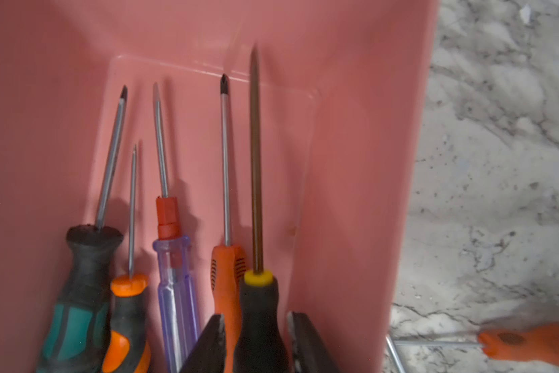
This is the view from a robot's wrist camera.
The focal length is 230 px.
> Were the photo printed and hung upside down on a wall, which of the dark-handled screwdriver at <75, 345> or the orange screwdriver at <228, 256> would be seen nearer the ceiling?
the dark-handled screwdriver
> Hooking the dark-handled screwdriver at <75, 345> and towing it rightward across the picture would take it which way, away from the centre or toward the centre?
toward the centre
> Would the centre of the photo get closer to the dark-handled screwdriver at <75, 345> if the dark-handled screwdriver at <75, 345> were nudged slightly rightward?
yes
